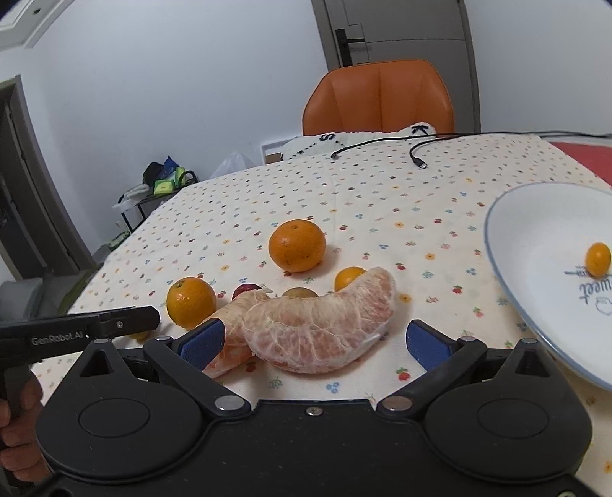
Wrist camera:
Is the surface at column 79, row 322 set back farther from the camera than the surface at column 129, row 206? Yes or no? No
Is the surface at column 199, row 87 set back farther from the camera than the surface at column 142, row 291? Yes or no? Yes
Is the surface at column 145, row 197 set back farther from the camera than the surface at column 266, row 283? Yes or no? Yes
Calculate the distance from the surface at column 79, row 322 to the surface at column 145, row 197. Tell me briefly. I'd say 76.2 inches.
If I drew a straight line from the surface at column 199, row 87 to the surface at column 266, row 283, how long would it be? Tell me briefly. Best guess: 69.3 inches.
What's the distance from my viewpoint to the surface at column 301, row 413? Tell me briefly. Around 2.1 inches.
